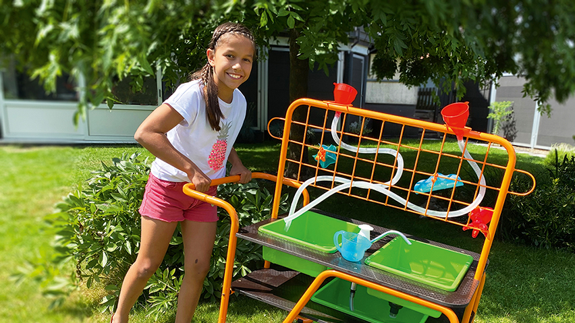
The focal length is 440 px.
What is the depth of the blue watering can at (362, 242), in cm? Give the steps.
Opposite edges: (340, 253), (402, 233)
Real size ≈ 28.6 cm
Apparent size = √((402 − 340)² + (253 − 233)²) = 65 px
Distance from the camera = focal length × real size ÷ apparent size = 440 × 28.6 ÷ 65 = 193.6 cm
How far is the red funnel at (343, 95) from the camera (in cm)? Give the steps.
Opposite edges: (333, 93), (357, 93)
Real size ≈ 11.2 cm
Apparent size = 357 − 333 = 24 px
Distance from the camera = focal length × real size ÷ apparent size = 440 × 11.2 ÷ 24 = 205.3 cm
